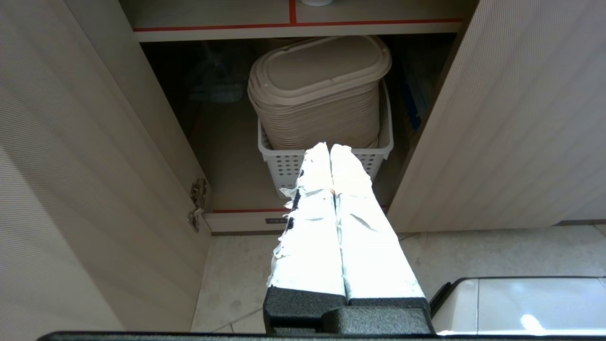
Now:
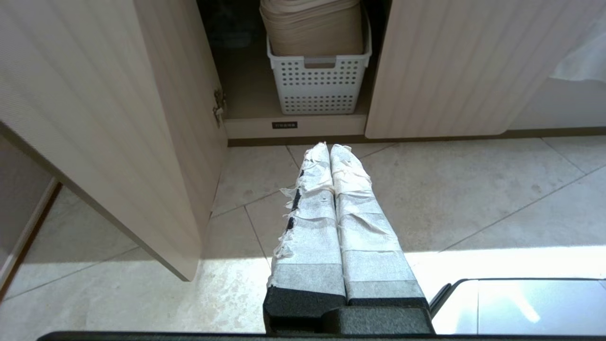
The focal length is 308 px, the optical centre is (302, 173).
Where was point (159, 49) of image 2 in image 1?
[93, 198]
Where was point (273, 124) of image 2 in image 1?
[267, 220]
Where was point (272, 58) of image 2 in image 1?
[265, 151]
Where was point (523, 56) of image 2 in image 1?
[598, 160]
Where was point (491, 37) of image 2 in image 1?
[560, 143]
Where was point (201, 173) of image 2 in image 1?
[172, 308]
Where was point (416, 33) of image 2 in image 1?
[459, 141]
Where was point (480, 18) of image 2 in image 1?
[551, 126]
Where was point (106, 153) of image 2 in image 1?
out of view
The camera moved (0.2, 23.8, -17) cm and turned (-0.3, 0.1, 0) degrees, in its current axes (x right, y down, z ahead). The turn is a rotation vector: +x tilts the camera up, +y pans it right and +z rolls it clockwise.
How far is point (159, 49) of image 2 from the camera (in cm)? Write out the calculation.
Match in image 1: (93, 198)
Lens distortion: small
With the camera's turn undone = (93, 198) rotated by (0.3, -0.1, 0) degrees = (92, 196)
Shift in y = 196 − 49 = 147 px
Pixels from centre = 196 − 173 = 23 px
Depth = (focal length × move down − pixels from centre × move ahead) / shift = (308 × 23.8 − 23 × (-17)) / 147 = (7330.4 − (-391)) / 147 = 7721.4 / 147 = 52.5 cm
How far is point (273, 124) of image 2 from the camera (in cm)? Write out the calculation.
Match in image 1: (267, 220)
Lens distortion: small
With the camera's turn undone = (267, 220) rotated by (0.3, -0.1, 0) degrees = (266, 218)
Shift in y = 218 − 124 = 94 px
Pixels from centre = 218 − 173 = 45 px
Depth = (focal length × move down − pixels from centre × move ahead) / shift = (308 × 23.8 − 45 × (-17)) / 94 = (7330.4 − (-765)) / 94 = 8095.4 / 94 = 86.1 cm
